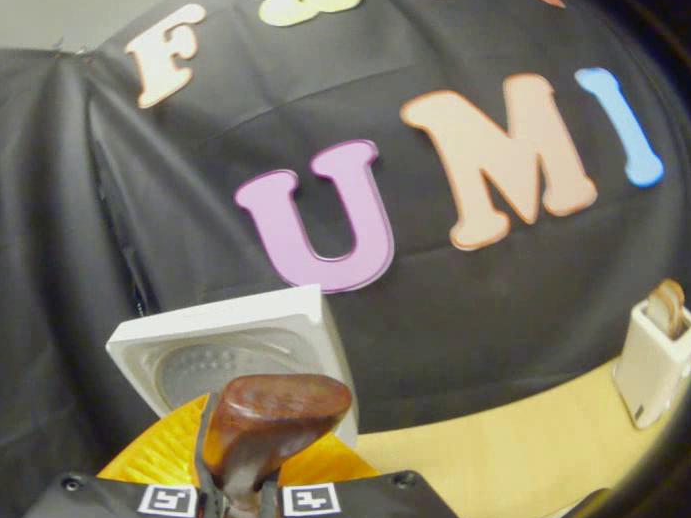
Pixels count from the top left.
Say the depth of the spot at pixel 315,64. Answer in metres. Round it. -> That's 0.53 m.
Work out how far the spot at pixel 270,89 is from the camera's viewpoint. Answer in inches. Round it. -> About 22 in from the camera.
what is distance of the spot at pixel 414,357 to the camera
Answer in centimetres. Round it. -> Around 63 cm.
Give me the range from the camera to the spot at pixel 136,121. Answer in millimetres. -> Roughly 595 mm.
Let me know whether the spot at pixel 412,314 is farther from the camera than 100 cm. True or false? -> false
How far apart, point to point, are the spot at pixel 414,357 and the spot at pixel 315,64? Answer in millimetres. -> Straight line: 690 mm.
